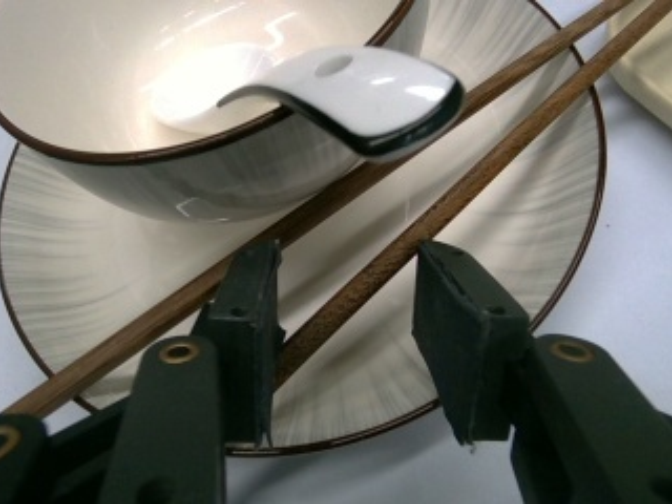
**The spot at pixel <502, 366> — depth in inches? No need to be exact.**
Seen from the camera, the spot at pixel <502, 366> lies at a depth of 3 inches.

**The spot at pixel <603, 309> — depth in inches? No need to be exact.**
Seen from the camera, the spot at pixel <603, 309> lies at a depth of 5 inches.

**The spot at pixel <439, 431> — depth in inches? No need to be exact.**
Seen from the camera, the spot at pixel <439, 431> lies at a depth of 5 inches.

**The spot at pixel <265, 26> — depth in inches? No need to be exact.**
Seen from the camera, the spot at pixel <265, 26> lies at a depth of 6 inches.

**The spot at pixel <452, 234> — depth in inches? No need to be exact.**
Seen from the camera, the spot at pixel <452, 234> lies at a depth of 6 inches.

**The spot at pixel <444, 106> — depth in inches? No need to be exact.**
Seen from the camera, the spot at pixel <444, 106> lies at a depth of 2 inches.

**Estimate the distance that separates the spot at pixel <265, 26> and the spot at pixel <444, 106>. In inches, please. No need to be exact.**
From the spot at pixel <265, 26> to the spot at pixel <444, 106> it is 5 inches.

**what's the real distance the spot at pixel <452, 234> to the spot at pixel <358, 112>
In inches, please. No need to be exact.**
The distance from the spot at pixel <452, 234> to the spot at pixel <358, 112> is 3 inches.

